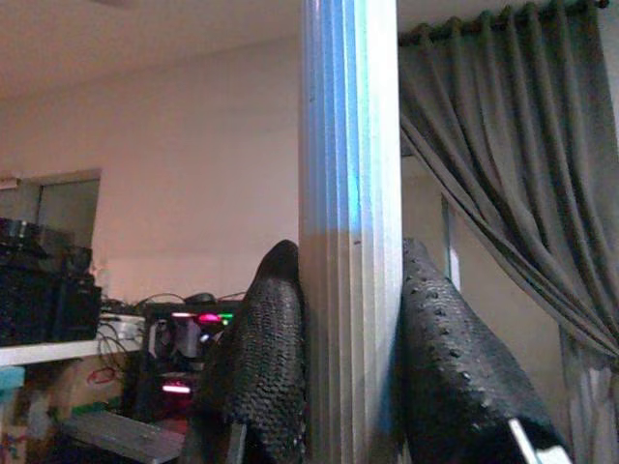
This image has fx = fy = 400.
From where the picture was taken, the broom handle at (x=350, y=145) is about 0.074 metres away.
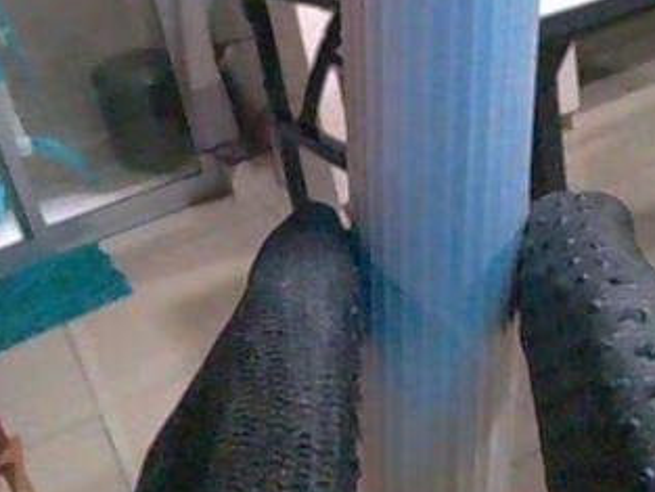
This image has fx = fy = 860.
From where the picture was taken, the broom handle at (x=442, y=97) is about 0.085 metres away.
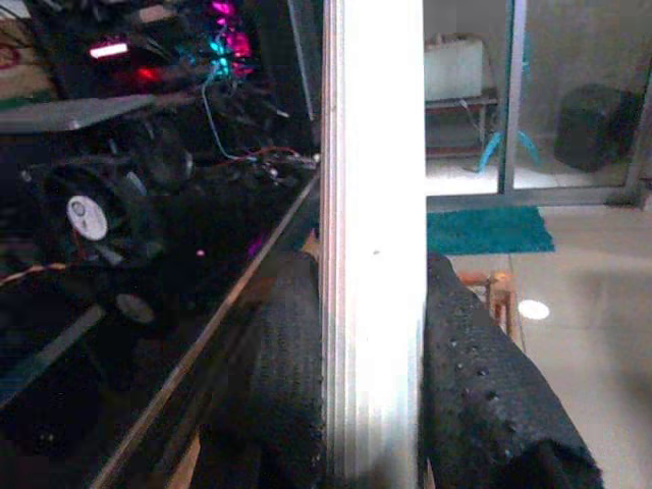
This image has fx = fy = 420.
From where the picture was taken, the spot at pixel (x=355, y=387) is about 0.068 metres away.
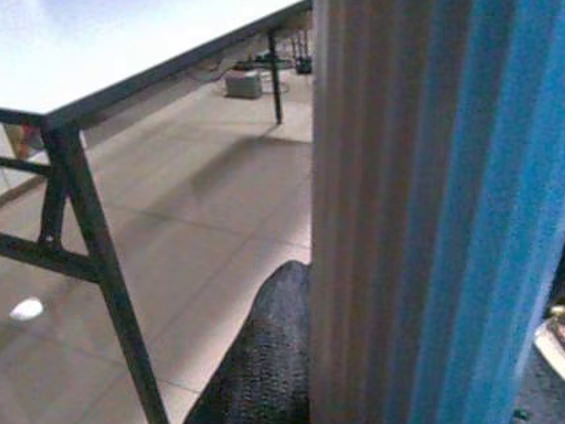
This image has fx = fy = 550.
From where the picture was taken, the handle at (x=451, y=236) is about 0.046 metres away.
